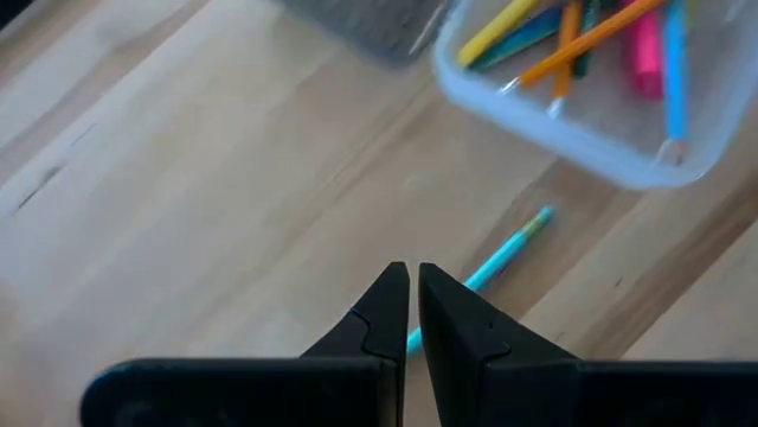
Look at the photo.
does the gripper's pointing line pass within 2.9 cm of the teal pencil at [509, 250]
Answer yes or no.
No

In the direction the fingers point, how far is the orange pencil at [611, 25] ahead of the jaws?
11.0 cm

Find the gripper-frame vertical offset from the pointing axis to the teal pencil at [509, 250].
2.7 cm down

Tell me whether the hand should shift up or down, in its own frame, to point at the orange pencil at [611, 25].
Up

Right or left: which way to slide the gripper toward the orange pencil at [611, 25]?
Right

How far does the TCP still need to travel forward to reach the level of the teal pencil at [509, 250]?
8.0 cm

